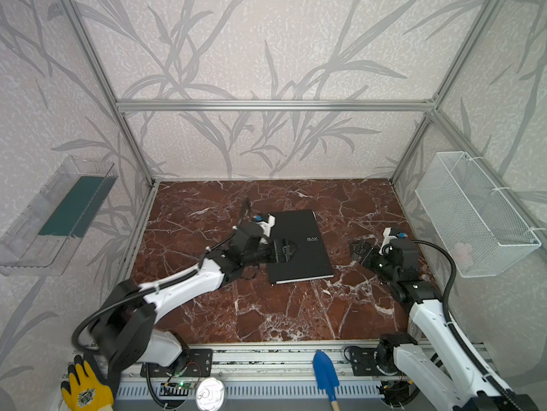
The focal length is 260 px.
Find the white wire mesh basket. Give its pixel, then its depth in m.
(488, 243), 0.620 m
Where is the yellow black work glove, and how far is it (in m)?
(86, 388), 0.692 m
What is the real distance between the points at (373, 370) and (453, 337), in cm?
34.6
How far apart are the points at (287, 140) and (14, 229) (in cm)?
92.6
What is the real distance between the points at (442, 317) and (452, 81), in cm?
80.0
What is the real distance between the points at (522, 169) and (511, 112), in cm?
16.0
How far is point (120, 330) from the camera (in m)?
0.44
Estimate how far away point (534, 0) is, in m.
0.64
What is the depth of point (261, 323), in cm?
83.0
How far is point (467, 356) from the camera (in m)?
0.45
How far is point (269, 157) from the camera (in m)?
1.19
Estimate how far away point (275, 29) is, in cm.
79.7
